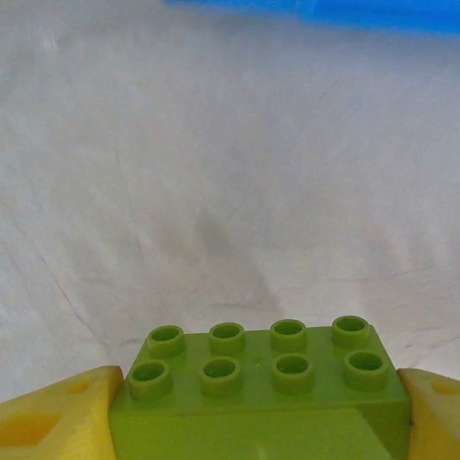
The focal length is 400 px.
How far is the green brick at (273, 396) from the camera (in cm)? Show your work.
Physical size ≈ 6.4 cm
Edges: (112, 403), (406, 392)
Apparent size = √((406 - 112)² + (403 - 392)²) = 294 px
Depth = focal length · physical size / apparent size = 400 · 6.4 / 294 = 8.7 cm
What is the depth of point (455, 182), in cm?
15.2
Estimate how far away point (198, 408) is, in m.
0.081
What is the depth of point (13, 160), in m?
0.147
